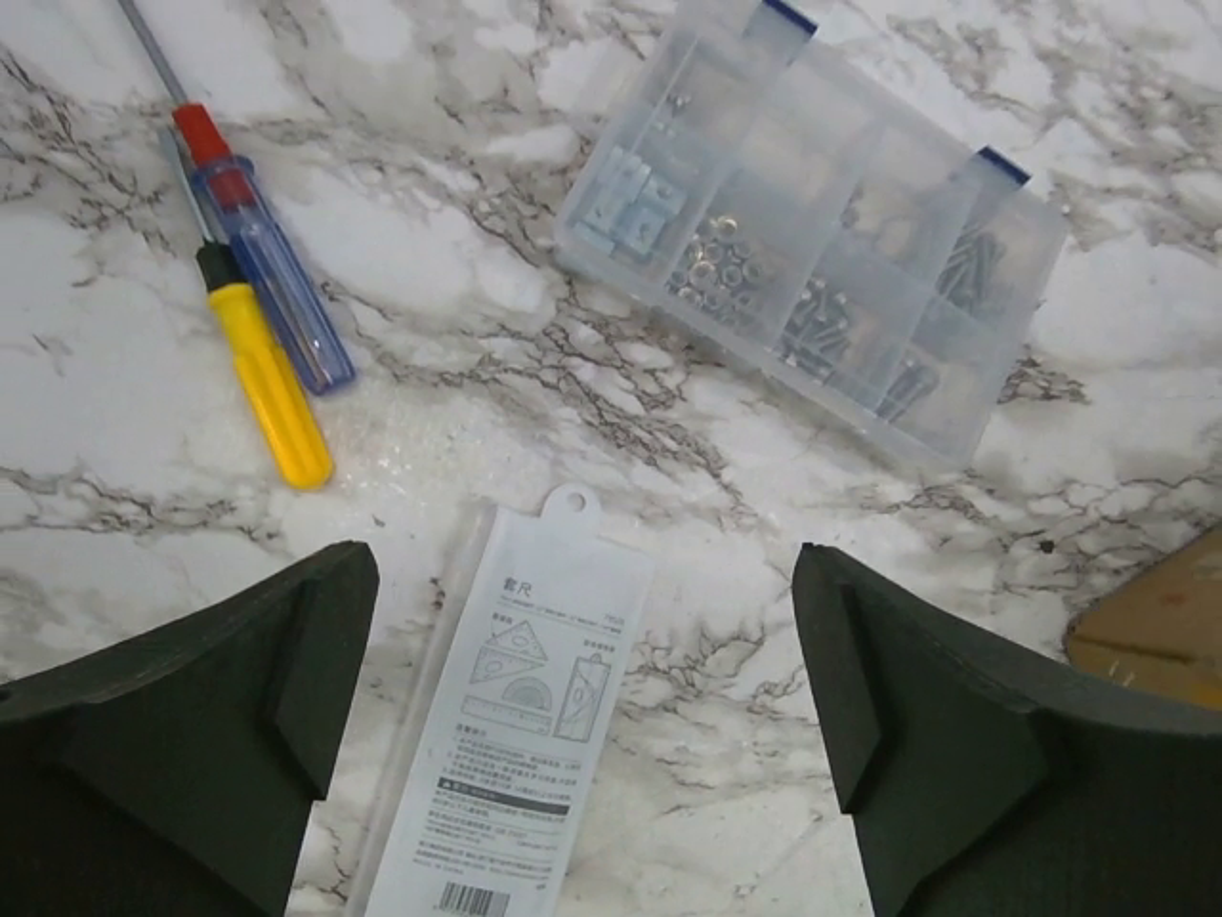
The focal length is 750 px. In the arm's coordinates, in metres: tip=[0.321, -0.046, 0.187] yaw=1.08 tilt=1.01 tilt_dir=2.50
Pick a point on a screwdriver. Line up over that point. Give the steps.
Screwdriver: pixel (226, 182)
Going straight down, the gripper lands at: (507, 558)
Error right in the picture ~ -0.110 m
Error up in the picture ~ 0.143 m
Picture right, in the arm's axes = (cos(yaw), sin(yaw)) = (cos(1.08), sin(1.08)) = (0.471, 0.882)
Picture up, in the arm's axes = (-sin(yaw), cos(yaw)) = (-0.882, 0.471)
Move = error right * picture right + error up * picture up = -0.110 * (0.471, 0.882) + 0.143 * (-0.882, 0.471) = (-0.178, -0.030) m
Target = tip + move = (0.321, -0.046) + (-0.178, -0.030) = (0.143, -0.076) m
Distance to move = sqrt((-0.178)**2 + (-0.030)**2) = 0.181 m
Lined up already (within 0.02 m)? 0.181 >= 0.02, so no
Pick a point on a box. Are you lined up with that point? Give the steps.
Box: pixel (760, 195)
Going straight down, the gripper lands at: (507, 558)
Error right in the picture ~ 0.110 m
Error up in the picture ~ 0.163 m
Picture right, in the arm's axes = (cos(yaw), sin(yaw)) = (cos(1.08), sin(1.08)) = (0.471, 0.882)
Picture up, in the arm's axes = (-sin(yaw), cos(yaw)) = (-0.882, 0.471)
Move = error right * picture right + error up * picture up = 0.110 * (0.471, 0.882) + 0.163 * (-0.882, 0.471) = (-0.092, 0.174) m
Target = tip + move = (0.321, -0.046) + (-0.092, 0.174) = (0.229, 0.128) m
Distance to move = sqrt((-0.092)**2 + 0.174**2) = 0.197 m
Lined up (within 0.02 m)? 0.197 >= 0.02, so no
